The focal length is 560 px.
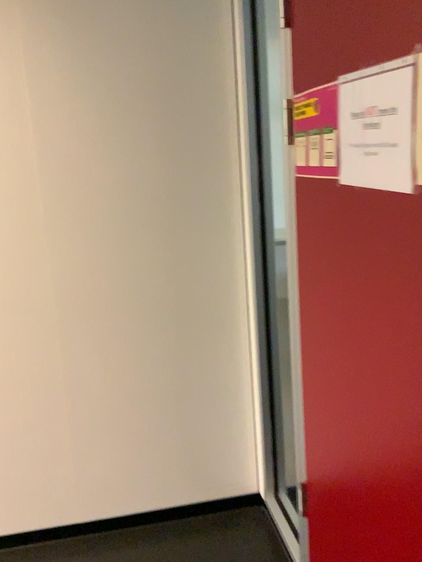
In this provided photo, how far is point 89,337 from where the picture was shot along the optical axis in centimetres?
212

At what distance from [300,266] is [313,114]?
1.43 ft

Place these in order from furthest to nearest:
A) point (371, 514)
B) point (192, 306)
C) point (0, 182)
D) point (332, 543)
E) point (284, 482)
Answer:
point (284, 482)
point (192, 306)
point (0, 182)
point (332, 543)
point (371, 514)

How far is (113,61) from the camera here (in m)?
1.94

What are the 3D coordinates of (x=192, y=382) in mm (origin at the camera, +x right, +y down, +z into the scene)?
(-73, 401, 2241)

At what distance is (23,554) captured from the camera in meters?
2.22

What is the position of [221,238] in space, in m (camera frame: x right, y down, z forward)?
(0.04, -0.16, 2.15)

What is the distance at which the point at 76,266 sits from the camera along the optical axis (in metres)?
2.06

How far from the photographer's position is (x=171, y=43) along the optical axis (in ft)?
6.44

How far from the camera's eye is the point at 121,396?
2195 millimetres

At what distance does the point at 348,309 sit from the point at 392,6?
0.64m

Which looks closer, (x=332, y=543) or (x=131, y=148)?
(x=332, y=543)

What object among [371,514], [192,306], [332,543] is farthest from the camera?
[192,306]

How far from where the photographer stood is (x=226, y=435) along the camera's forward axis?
7.60ft

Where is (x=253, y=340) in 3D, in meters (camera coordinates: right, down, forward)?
(0.17, 0.24, 2.24)

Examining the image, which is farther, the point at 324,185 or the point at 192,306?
the point at 192,306

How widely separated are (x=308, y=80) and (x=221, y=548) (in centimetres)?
174

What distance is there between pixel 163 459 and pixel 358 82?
1682 millimetres

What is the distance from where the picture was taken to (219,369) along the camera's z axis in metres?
2.25

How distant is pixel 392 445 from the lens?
1148 millimetres

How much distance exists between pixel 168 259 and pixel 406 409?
1.21 m

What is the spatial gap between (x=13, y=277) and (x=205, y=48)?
42.3 inches

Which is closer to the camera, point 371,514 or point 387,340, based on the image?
point 387,340
